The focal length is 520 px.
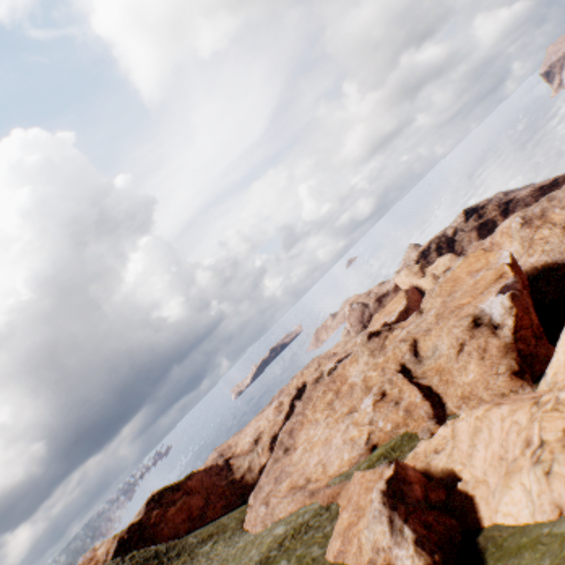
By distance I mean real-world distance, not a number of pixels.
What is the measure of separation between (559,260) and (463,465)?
143 feet

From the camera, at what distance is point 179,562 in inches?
1965

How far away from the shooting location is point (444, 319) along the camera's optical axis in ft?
182

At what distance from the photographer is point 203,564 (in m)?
45.5

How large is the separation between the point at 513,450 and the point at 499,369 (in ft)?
53.7

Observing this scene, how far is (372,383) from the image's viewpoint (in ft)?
174

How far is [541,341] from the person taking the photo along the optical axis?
41.0 m

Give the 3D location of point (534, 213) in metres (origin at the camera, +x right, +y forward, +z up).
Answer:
(34.65, 72.39, 9.74)

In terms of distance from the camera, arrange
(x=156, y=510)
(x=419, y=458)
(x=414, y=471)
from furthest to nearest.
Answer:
(x=156, y=510) > (x=419, y=458) > (x=414, y=471)

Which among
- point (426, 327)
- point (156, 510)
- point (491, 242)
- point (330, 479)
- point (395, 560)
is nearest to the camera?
point (395, 560)

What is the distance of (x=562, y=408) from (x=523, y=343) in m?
18.9

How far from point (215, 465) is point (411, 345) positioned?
40.6 m

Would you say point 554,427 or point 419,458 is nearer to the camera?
point 554,427

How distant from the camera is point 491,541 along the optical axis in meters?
22.3

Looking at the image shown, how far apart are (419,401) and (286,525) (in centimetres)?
1409

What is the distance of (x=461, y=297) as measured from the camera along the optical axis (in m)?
56.8

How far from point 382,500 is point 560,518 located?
783 centimetres

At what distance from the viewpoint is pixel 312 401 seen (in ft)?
233

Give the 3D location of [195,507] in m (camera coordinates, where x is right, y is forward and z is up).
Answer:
(-11.11, 68.53, -28.10)

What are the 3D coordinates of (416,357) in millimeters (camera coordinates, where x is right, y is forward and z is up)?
(12707, 51184, -6991)

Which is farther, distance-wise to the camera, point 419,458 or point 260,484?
point 260,484

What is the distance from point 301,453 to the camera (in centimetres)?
5482

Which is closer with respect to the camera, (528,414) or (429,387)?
(528,414)
